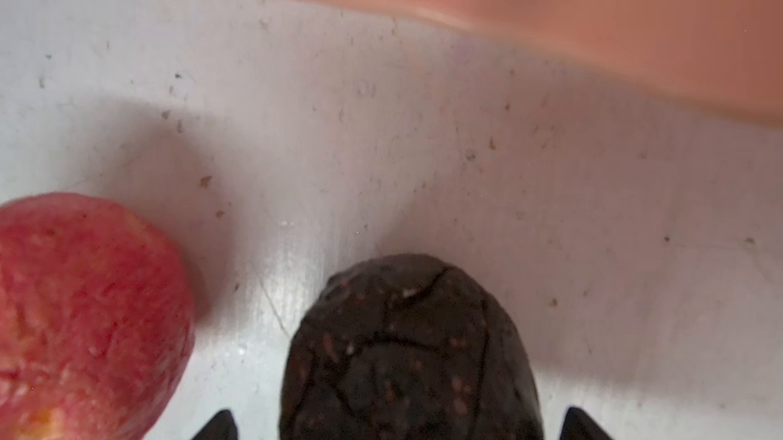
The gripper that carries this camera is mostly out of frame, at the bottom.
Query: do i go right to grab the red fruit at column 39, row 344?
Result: No.
